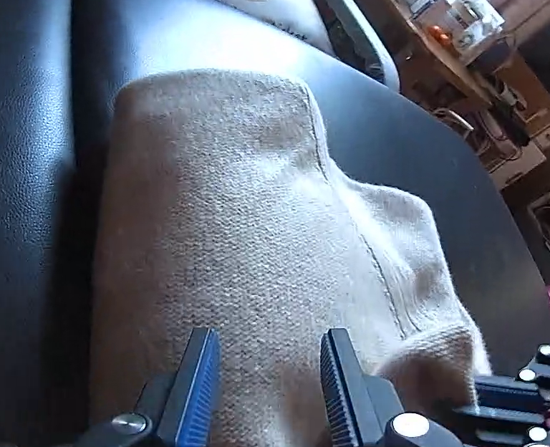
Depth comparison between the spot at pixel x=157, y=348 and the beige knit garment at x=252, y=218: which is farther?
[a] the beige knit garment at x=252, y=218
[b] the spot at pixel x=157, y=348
[a] the beige knit garment at x=252, y=218
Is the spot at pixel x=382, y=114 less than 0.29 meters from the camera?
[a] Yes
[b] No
[b] No
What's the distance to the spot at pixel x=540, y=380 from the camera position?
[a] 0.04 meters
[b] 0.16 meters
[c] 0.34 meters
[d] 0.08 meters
[b] 0.16 meters
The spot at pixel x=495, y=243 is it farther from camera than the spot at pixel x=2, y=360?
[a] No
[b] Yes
[b] Yes
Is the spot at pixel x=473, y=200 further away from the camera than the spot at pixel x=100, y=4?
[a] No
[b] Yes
[b] Yes
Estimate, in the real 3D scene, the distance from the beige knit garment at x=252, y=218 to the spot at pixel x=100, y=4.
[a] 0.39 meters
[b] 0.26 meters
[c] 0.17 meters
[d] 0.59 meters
[b] 0.26 meters
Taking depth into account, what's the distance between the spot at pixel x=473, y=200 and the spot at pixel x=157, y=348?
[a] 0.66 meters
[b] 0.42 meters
[a] 0.66 meters
